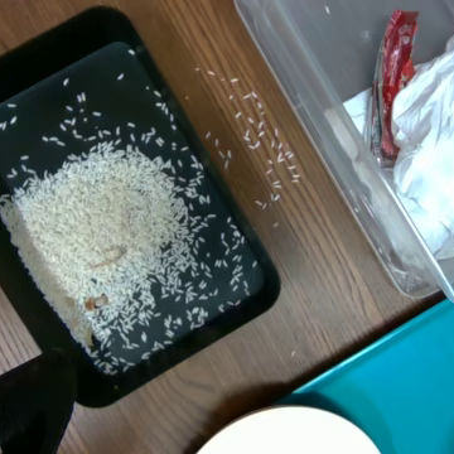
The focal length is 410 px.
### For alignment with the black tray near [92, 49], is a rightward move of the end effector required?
No.

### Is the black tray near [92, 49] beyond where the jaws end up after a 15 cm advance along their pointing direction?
Yes.

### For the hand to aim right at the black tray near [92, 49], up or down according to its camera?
Up.

